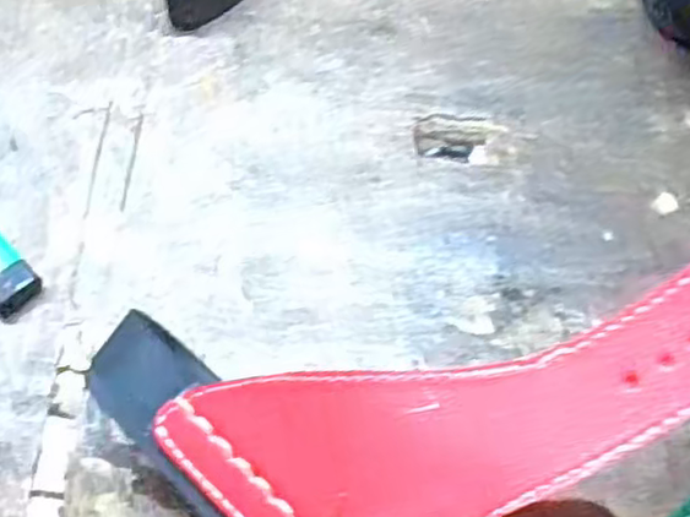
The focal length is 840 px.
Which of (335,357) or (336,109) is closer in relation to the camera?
(335,357)

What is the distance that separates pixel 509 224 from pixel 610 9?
0.137m

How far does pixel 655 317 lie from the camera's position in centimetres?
22.5

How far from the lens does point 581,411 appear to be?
22.3 cm

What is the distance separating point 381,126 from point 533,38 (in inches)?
3.68

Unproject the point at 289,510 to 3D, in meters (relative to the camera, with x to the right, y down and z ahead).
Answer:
(-0.016, 0.071, 0.236)

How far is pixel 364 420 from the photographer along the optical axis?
0.233m

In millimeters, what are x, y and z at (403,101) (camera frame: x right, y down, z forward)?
(26, -75, 410)

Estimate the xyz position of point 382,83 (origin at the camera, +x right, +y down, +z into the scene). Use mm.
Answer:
(16, -84, 414)

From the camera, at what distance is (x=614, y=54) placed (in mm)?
431

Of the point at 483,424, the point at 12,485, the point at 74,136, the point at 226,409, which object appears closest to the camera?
the point at 483,424

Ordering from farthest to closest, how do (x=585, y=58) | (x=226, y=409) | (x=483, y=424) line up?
(x=585, y=58), (x=226, y=409), (x=483, y=424)

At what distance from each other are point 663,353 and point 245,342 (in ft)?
0.563

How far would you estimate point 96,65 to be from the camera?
1.316 ft

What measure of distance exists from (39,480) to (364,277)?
15.9cm

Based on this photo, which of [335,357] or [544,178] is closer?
[335,357]

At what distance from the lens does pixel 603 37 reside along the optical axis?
43.5 centimetres

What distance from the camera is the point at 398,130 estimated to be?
401 millimetres

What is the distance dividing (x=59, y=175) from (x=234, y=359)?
0.123 m

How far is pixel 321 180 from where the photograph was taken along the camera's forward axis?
0.384m

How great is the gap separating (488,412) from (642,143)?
228 mm

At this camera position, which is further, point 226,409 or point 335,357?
point 335,357

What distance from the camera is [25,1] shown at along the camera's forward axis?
1.354 ft
